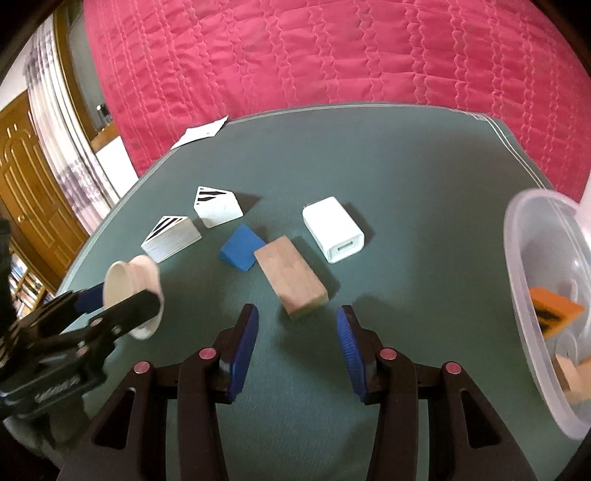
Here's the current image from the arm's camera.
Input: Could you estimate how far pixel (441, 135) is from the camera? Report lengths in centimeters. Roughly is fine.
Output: Around 26 cm.
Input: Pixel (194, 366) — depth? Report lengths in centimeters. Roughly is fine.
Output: Approximately 7 cm.
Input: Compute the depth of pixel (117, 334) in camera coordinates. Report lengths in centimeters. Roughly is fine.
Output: Close to 10 cm.
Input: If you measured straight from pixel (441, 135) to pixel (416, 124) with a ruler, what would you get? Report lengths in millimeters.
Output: Roughly 51 mm in a straight line.
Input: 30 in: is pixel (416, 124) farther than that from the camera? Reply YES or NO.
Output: NO.
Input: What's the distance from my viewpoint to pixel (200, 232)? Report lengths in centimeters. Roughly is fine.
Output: Roughly 22 cm from the viewpoint.
